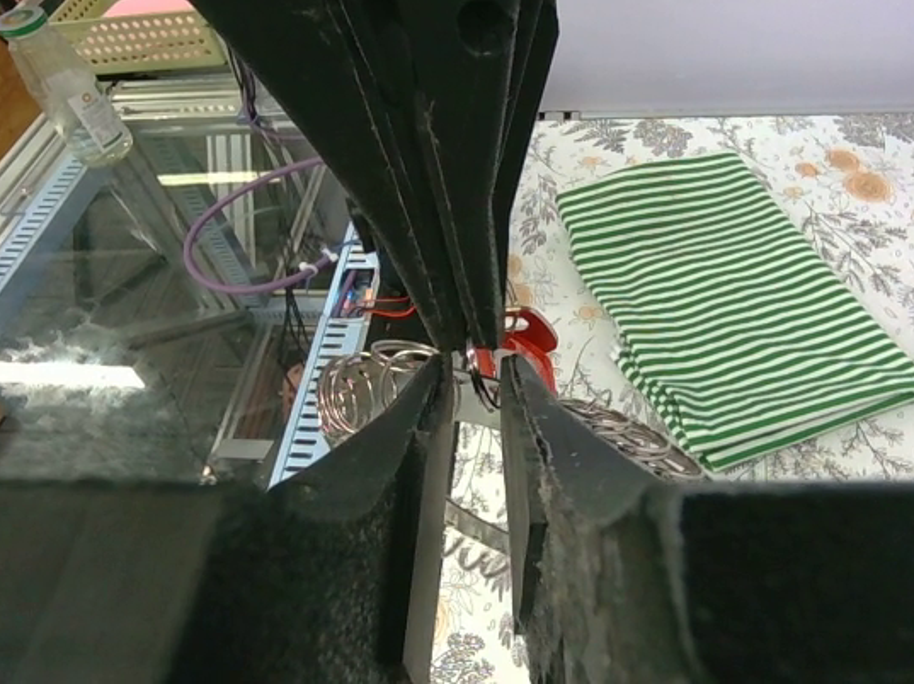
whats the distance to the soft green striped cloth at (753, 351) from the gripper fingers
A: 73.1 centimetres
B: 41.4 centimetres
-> B
